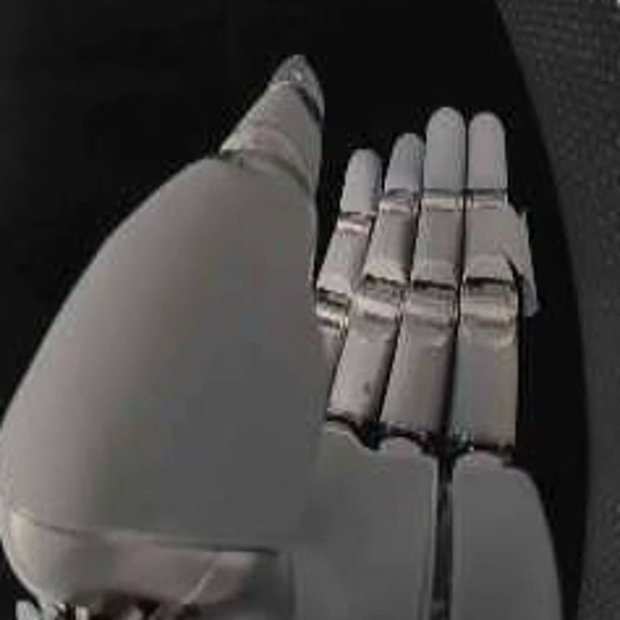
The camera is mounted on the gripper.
Operator: Work out how far the point at (153, 111) is from the camera's viewpoint.
Robot: 70.2 centimetres
Operator: depth from camera for the point at (139, 124)
Robot: 70.3 centimetres
Operator: Please tell me the depth of the point at (30, 197) as seen from the camera.
Robot: 71.9 centimetres
Operator: How far does the point at (333, 100) lie from the point of view of this shot?
Robot: 65.0 centimetres
Operator: From this vantage point, how far off is the point at (364, 19)?
Robot: 65.8 centimetres
Operator: Depth reading at the point at (393, 95)?
Robot: 63.8 centimetres
Operator: What's the range from the camera to the point at (56, 150)?
Robot: 72.3 centimetres
